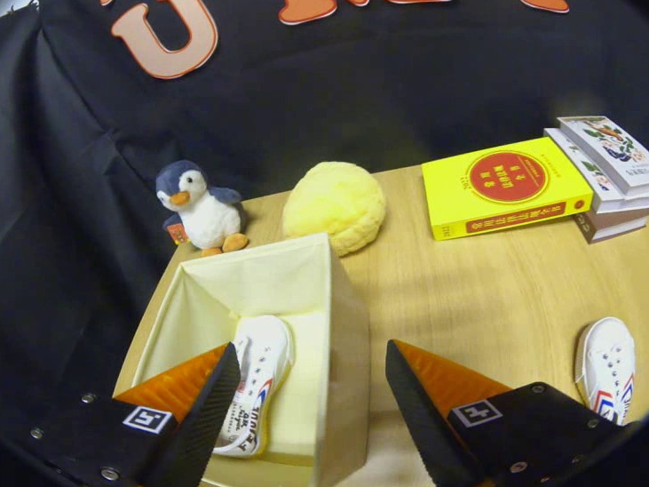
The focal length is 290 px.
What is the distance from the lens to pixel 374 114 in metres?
0.560

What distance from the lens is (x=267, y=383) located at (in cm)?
29.7

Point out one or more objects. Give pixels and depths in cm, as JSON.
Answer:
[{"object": "table", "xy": [512, 289], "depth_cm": 32.5}]

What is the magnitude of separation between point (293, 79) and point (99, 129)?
64.4 cm

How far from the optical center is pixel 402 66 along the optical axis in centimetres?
45.7

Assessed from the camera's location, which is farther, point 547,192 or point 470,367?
point 547,192

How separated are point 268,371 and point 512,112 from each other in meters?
0.698

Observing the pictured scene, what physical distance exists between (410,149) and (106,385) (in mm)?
1143

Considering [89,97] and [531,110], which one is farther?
[89,97]

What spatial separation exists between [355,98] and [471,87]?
9.88 inches

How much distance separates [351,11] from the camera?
376mm

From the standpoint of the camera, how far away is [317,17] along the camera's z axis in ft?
1.294

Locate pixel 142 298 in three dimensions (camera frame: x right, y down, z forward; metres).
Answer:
(-0.615, 0.223, 0.840)

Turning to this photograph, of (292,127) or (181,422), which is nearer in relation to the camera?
(181,422)

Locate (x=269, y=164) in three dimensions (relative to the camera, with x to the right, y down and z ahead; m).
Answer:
(-0.143, -0.235, 0.726)

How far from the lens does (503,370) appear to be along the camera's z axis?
0.850 feet

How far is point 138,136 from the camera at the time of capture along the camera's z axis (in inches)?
27.34

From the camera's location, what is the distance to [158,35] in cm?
43.3
